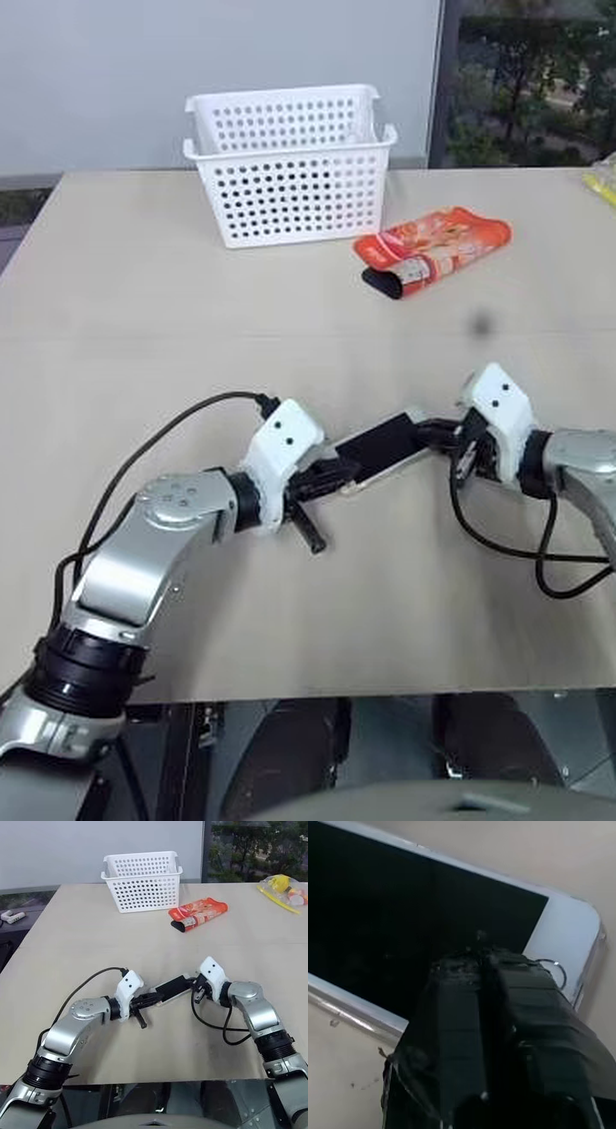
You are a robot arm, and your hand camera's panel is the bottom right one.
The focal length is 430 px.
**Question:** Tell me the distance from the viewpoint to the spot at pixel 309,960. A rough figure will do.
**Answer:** 11 cm.

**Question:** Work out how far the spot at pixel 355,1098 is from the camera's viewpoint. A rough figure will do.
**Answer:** 10 cm.

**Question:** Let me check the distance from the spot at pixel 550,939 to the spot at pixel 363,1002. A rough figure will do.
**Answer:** 5 cm.

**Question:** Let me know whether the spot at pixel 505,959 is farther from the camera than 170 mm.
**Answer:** No.

